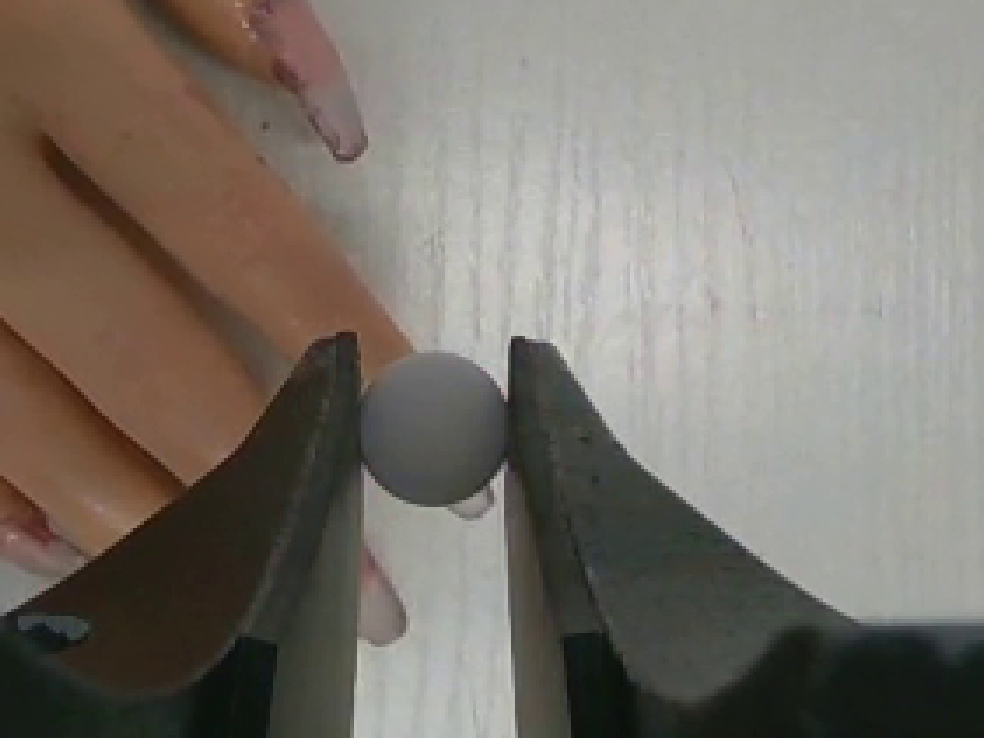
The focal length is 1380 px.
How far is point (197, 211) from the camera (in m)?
0.175
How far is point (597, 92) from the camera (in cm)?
20.7
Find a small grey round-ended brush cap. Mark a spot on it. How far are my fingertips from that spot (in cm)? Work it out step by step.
Where the fingertips would meet: at (436, 372), depth ≈ 14.9 cm
Small grey round-ended brush cap: at (432, 417), depth ≈ 12.9 cm
Forward = object depth − fingertip depth = 12.9 − 14.9 = -2.0 cm
Right of the fingertips ≈ 0.0 cm
Down from the fingertips ≈ 0.2 cm
Straight-line distance = √(forward² + right² + down²) = √((-2.0)² + 0.0² + 0.2²) = 2.0 cm
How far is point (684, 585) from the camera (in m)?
0.083
